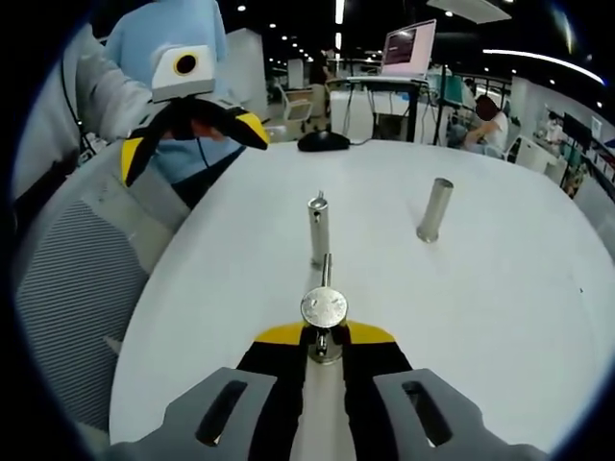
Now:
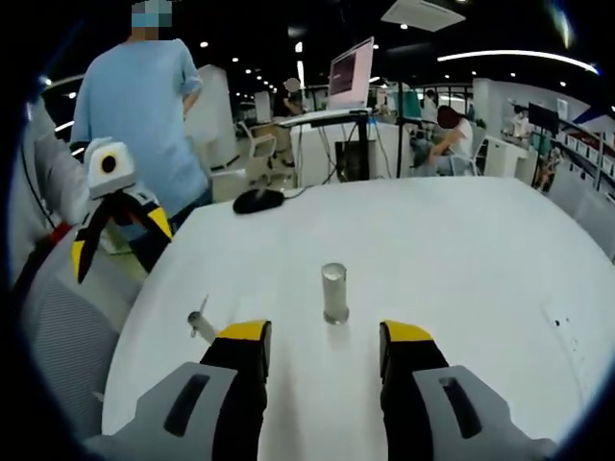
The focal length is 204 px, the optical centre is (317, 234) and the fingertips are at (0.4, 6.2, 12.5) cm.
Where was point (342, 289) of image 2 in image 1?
[442, 204]
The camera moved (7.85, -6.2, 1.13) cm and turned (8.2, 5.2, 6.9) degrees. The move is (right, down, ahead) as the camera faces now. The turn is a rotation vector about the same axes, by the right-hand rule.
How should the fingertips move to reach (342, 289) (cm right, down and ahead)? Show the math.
Same point in image 1: (442, 204)
Lens distortion: too large to triangulate
Depth ≈ 15.9 cm
Right of the camera ≈ 2.0 cm
Down from the camera ≈ 4.5 cm
From the fingertips = (right, down, depth) - fingertips = (2.0, 4.5, 15.9) - (0.4, 6.2, 12.5) = (1.6, -1.7, 3.4) cm
Between the fingers? no
